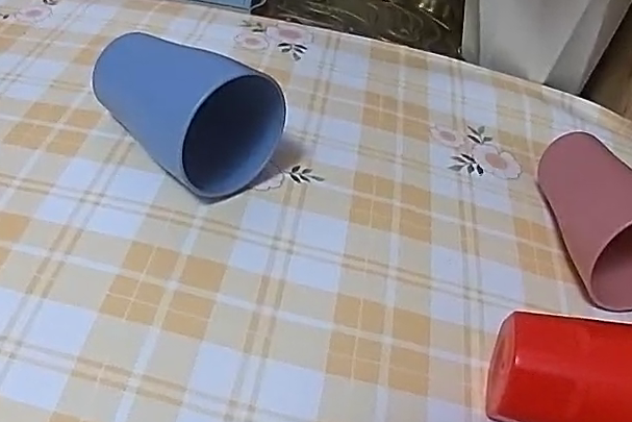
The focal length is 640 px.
- If the red cup at pixel (575, 379) and the blue cup at pixel (228, 121) traded places in a tray, with the blue cup at pixel (228, 121) moving to where the red cup at pixel (575, 379) is, which way in the image would the blue cup at pixel (228, 121) move, left or right?
A) right B) left
- A
- Moving straight at a fixed speed, which of the blue cup at pixel (228, 121) or the red cup at pixel (575, 379) would take the camera more seconds to touch?
A) the red cup B) the blue cup
- B
- If you index the photo as a matrix with rows counted from the top, does the red cup at pixel (575, 379) sit in a later row than the blue cup at pixel (228, 121)?
A) no B) yes
- B
- If the red cup at pixel (575, 379) were mistakenly moved to exactly where the blue cup at pixel (228, 121) is, would it shift to the right or left?
A) left B) right
- A
- A caption banner slides in from one edge of the photo. From which edge, bottom or top, must it come to cover the red cup at pixel (575, 379) before the blue cup at pixel (228, 121)?
A) top B) bottom
- B
